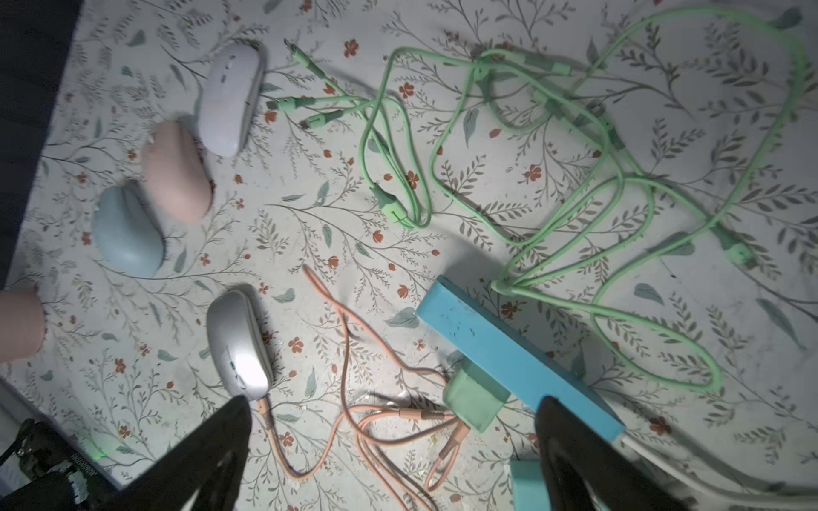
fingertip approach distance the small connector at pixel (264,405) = 0.142 metres
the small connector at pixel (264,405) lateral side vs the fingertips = left
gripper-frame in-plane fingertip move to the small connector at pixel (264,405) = left 0.143 metres, down 0.188 metres
